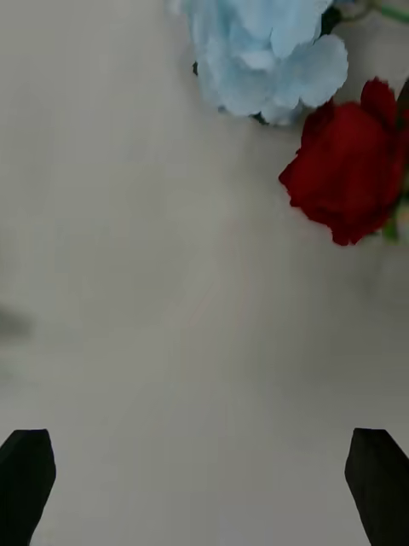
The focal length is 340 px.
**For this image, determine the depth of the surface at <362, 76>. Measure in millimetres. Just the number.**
235

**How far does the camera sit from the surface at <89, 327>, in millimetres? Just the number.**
253

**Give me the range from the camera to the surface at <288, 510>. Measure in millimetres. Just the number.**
243

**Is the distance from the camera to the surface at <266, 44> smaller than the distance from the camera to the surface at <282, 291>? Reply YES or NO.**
YES.

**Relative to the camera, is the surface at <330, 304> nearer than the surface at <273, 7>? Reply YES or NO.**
NO.

